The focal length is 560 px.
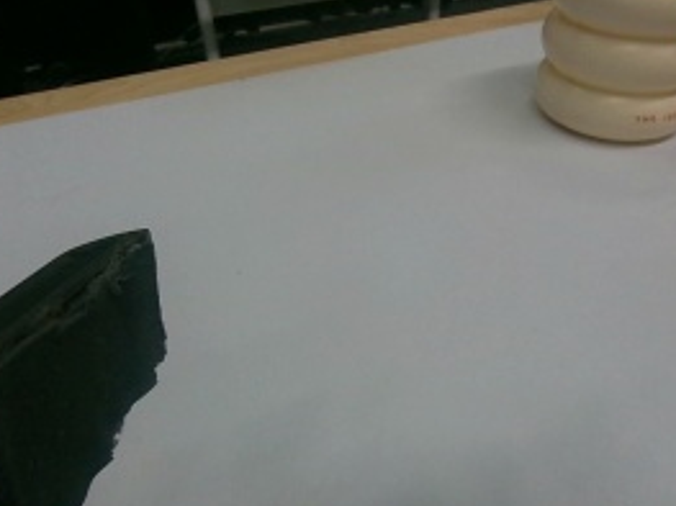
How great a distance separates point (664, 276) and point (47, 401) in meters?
0.254

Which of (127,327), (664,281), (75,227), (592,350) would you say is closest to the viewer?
(127,327)

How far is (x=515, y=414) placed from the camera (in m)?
0.198

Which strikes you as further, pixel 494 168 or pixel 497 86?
pixel 497 86

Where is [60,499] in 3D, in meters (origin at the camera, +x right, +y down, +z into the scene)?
(-0.032, 0.029, 0.068)

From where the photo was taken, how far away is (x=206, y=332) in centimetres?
23.6

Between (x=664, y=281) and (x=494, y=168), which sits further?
(x=494, y=168)

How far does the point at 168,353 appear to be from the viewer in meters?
0.230

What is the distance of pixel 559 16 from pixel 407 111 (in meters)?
0.110

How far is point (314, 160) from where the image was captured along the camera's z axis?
13.02 inches

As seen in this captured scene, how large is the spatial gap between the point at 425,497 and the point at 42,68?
1.958 meters

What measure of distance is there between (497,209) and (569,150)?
0.080m

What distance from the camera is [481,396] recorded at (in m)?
0.204

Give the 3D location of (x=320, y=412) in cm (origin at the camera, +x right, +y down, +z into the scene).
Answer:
(-0.6, 5.7, 20.4)

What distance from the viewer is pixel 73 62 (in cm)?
172.9

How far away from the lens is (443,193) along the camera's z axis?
29.9 centimetres

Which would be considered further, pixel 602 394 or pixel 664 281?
pixel 664 281

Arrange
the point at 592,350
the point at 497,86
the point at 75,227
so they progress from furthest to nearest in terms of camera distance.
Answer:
the point at 497,86, the point at 75,227, the point at 592,350

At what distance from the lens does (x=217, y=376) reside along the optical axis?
0.722ft

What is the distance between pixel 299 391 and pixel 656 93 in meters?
0.261

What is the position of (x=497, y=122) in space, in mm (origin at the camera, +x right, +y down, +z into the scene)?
(105, -86, 356)

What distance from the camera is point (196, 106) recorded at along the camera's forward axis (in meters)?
0.390

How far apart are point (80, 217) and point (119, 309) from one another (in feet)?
0.814
